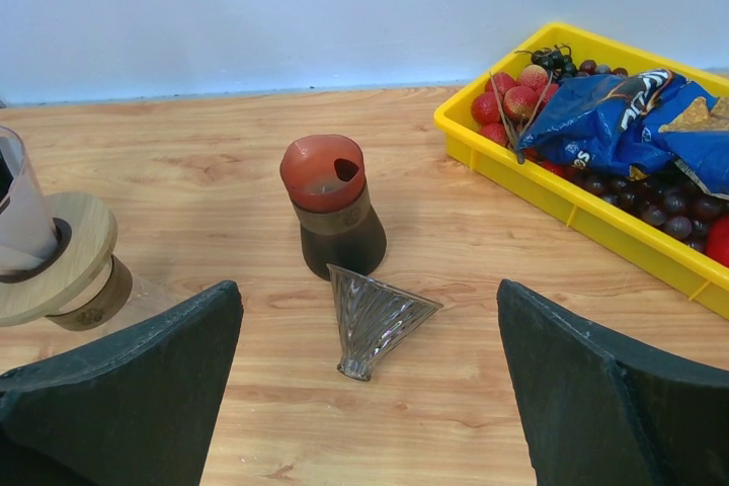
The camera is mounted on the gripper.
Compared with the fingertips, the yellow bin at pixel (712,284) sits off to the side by thirty centimetres right.
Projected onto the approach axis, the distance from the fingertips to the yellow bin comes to twelve centimetres.
